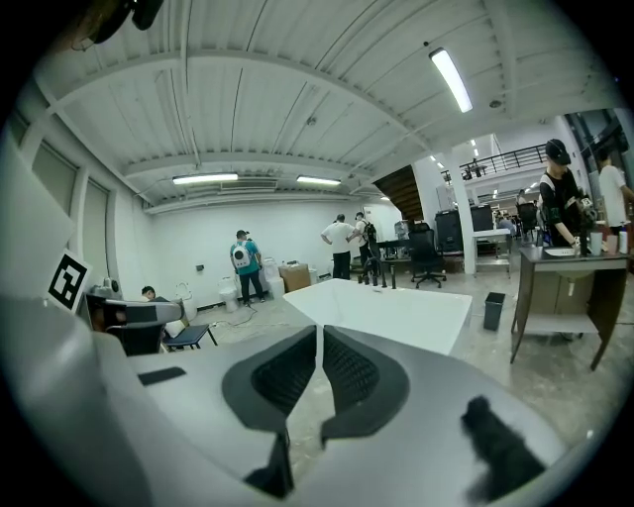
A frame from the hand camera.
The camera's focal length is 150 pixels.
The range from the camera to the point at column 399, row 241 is 3.24 meters.
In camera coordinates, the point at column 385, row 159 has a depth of 3.37 meters.
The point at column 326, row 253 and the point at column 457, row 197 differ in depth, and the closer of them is the point at column 457, row 197.
